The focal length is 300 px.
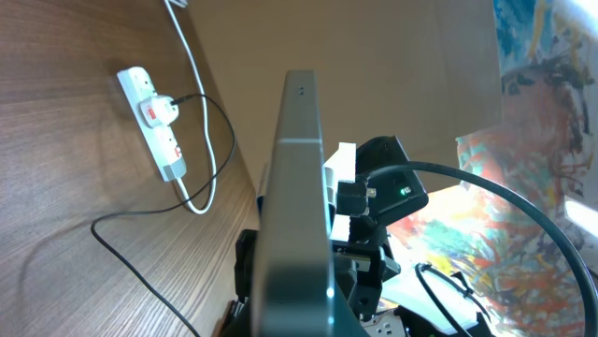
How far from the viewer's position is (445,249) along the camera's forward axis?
306.2cm

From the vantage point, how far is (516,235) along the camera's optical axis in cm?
291.8

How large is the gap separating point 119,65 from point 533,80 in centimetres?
291.0

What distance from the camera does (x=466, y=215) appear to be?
291.9cm

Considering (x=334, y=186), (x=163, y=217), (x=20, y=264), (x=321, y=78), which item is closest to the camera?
(x=334, y=186)

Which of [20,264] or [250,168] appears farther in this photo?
[250,168]

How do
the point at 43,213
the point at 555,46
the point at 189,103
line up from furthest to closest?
the point at 555,46, the point at 189,103, the point at 43,213

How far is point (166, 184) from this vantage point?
55.4 centimetres

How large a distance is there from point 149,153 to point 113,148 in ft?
0.25

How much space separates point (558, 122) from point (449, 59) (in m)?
2.35

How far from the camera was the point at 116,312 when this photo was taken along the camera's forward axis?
1.269 ft

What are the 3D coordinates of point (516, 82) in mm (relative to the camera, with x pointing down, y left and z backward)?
(-697, -1751, -2421)

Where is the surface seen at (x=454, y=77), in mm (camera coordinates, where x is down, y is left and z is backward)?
(-254, -428, -831)

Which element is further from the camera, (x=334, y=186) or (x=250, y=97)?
(x=250, y=97)

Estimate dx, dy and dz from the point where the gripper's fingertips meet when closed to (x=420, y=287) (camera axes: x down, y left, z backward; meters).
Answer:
(0.100, -0.137, -0.243)

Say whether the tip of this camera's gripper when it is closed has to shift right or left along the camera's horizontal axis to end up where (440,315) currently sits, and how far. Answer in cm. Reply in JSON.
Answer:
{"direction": "right", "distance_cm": 17.3}

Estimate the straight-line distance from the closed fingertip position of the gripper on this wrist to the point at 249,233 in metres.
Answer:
0.12

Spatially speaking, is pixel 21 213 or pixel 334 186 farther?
pixel 21 213

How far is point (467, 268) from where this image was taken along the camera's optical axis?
3090mm

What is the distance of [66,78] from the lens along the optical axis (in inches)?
15.71

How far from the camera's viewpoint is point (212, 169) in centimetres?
74.8

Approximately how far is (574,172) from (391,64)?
2711 millimetres

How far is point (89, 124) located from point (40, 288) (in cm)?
21.6

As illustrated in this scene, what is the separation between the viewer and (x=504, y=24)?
2.35 m

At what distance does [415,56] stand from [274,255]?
2.913 feet

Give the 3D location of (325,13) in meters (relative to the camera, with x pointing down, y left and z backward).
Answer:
(-0.416, -0.069, -0.806)

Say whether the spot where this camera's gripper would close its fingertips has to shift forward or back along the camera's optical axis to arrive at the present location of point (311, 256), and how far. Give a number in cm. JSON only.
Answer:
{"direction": "back", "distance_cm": 3.8}
